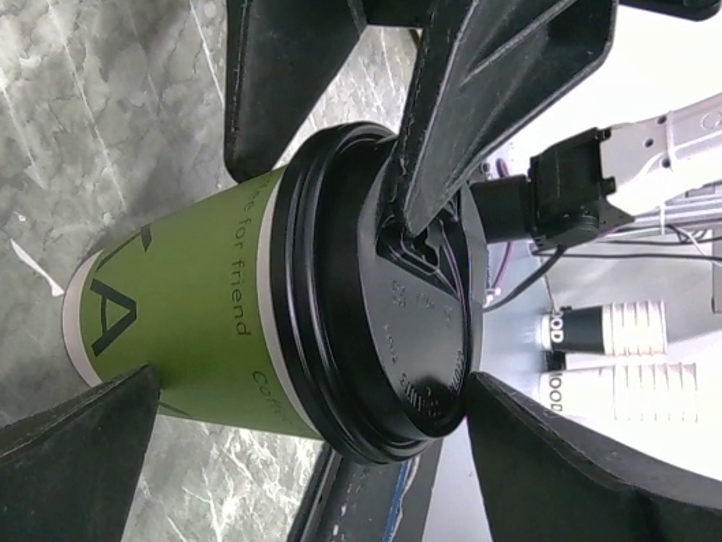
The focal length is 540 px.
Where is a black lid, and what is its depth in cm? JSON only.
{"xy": [384, 321], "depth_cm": 12.1}
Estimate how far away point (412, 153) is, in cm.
11.8
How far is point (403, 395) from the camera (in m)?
0.124
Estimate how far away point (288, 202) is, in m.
0.119
